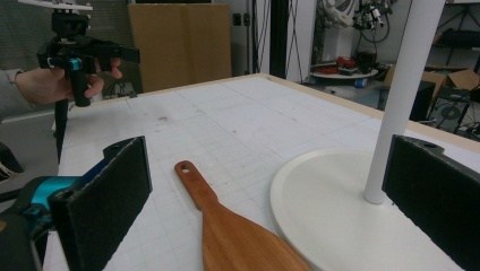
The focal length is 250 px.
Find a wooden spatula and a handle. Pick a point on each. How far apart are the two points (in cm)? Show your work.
Wooden spatula: at (240, 246), depth: about 20.8 cm
Handle: at (202, 194), depth: about 26.7 cm
Gap in the image plane: about 5.1 cm
Depth gap = 26.7 - 20.8 = 5.9 cm
Straight-line distance = sqrt(gap in the image plane^2 + depth gap^2) = sqrt(5.1^2 + 5.9^2) = 7.8 cm
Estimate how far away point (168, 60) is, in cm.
188.0
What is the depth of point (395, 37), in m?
2.849
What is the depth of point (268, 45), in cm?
157.8
